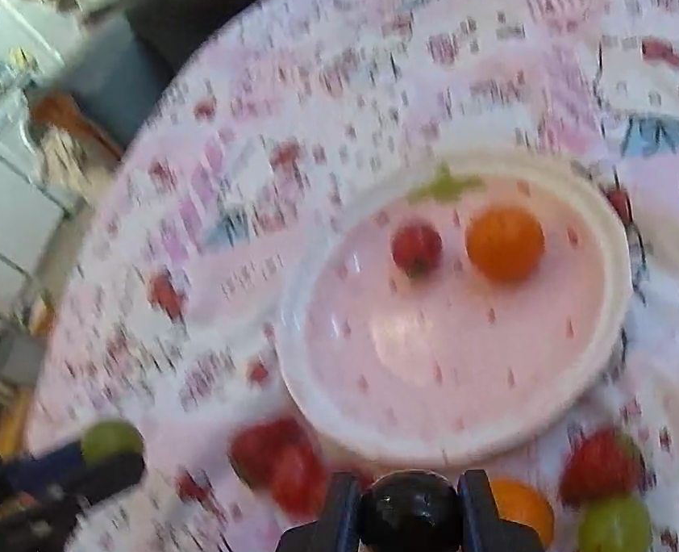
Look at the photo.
Q: Along the viewing direction, how far away is the spot at pixel [237, 516], in millimeters? Return JSON.
A: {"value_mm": 252}
Q: Estimate the real-world distance between the spot at pixel [571, 521] and the spot at pixel [272, 241]. Measure in millimeters. Return JSON.
A: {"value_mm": 269}
Q: Estimate depth: the spot at pixel [86, 217]. Measure in millimeters. Return JSON.
A: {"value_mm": 2341}
Q: How far would I have to move to get from the spot at pixel [274, 277] to the spot at pixel [237, 516] in a straight line, in millimeters? Return JSON.
A: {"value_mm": 158}
Q: Is the spot at pixel [272, 241] less than 900mm out from the lens? Return JSON.
A: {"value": true}
Q: From the viewpoint of this shot, is the spot at pixel [194, 400] under 410mm away? Return JSON.
A: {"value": true}
Q: Which one is more in the foreground, the spot at pixel [472, 333] or the spot at pixel [571, 521]? Return JSON.
A: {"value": "spot at pixel [571, 521]"}
Q: Looking at this photo, what's the depth of the spot at pixel [274, 277], in millimeters? Return JSON.
A: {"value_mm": 340}
